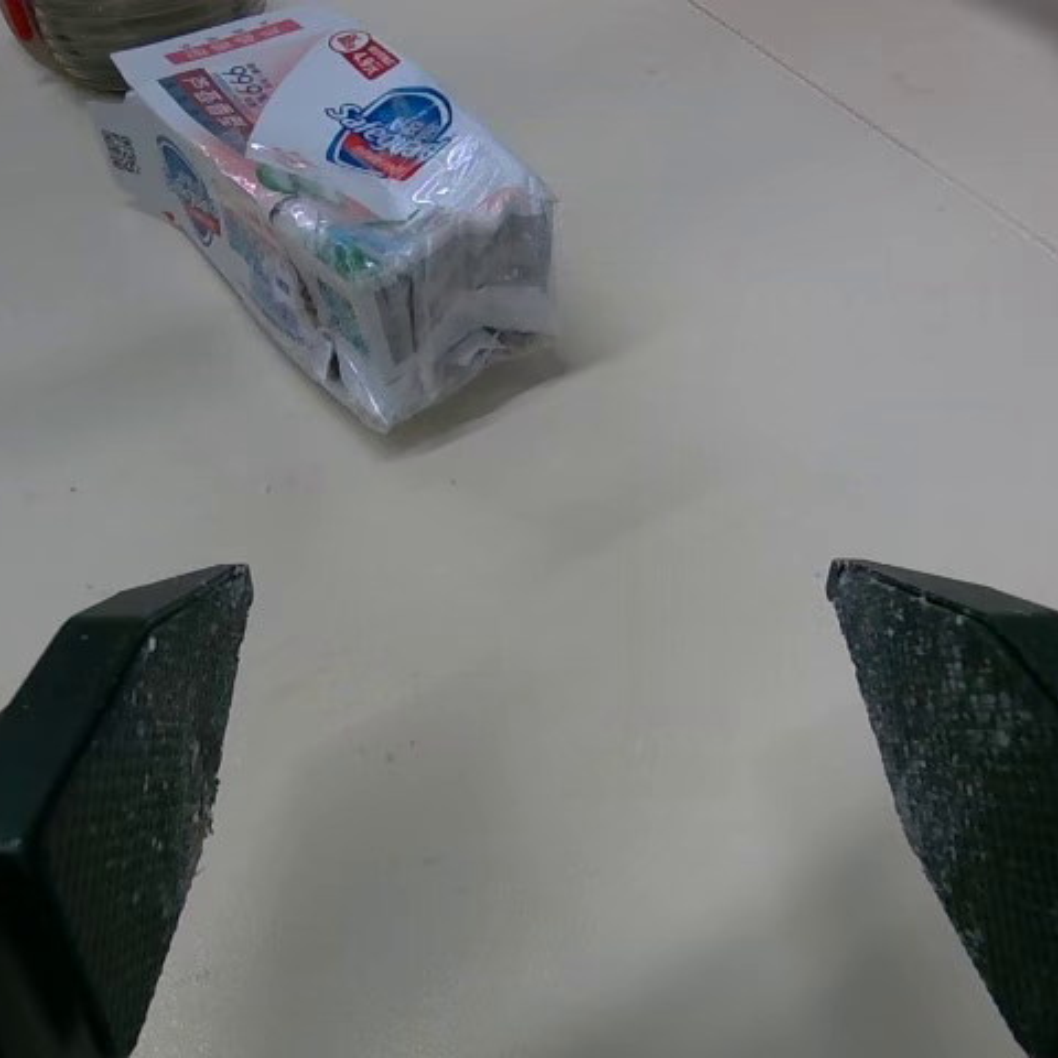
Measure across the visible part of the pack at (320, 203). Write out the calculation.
Actual size ≈ 6.1 cm
Opposite edges: (234, 290), (439, 86)
Apparent size = √((439 - 234)² + (290 - 86)²) = 289 px
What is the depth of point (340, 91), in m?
0.180
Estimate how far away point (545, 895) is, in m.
0.124
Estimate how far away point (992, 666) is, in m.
0.072
